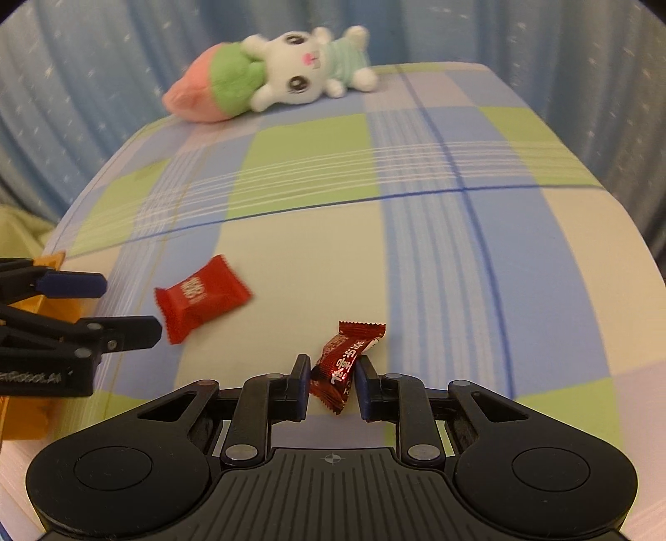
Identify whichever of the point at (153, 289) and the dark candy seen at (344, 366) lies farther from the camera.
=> The point at (153, 289).
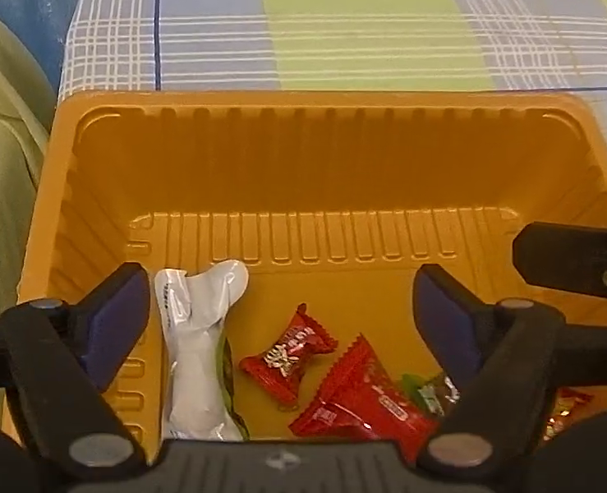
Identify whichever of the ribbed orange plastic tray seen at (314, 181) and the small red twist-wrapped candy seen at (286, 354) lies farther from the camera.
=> The ribbed orange plastic tray.
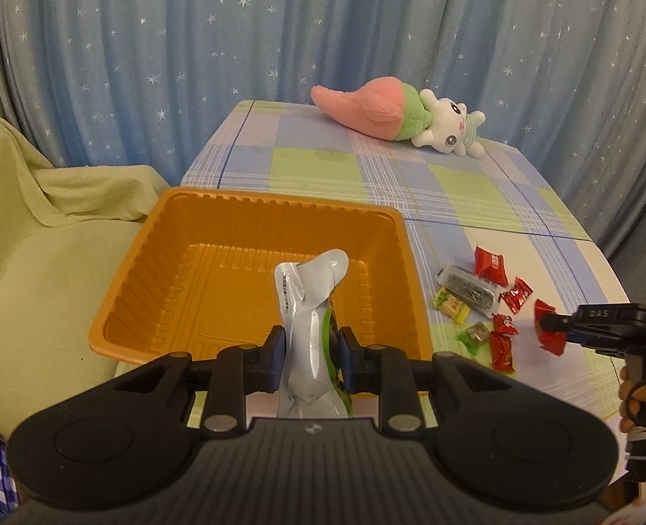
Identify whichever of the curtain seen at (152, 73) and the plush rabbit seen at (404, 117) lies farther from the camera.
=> The curtain.
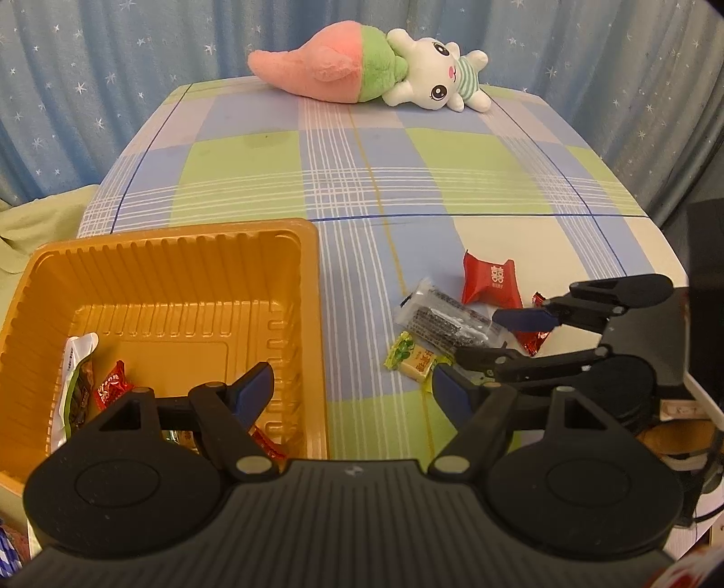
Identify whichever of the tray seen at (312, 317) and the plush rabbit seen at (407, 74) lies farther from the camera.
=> The plush rabbit.
